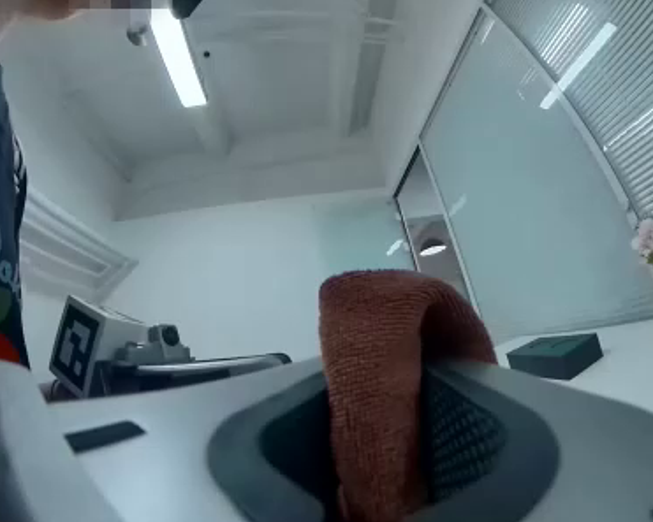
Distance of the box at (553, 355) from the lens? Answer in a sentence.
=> In camera coordinates, the box at (553, 355) has a depth of 0.51 m.
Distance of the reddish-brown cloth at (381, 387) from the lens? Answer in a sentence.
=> In camera coordinates, the reddish-brown cloth at (381, 387) has a depth of 0.08 m.
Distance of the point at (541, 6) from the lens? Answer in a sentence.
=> In camera coordinates, the point at (541, 6) has a depth of 0.51 m.
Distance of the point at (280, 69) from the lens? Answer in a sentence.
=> In camera coordinates, the point at (280, 69) has a depth of 2.23 m.
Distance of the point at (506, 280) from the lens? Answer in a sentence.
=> In camera coordinates, the point at (506, 280) has a depth of 1.21 m.
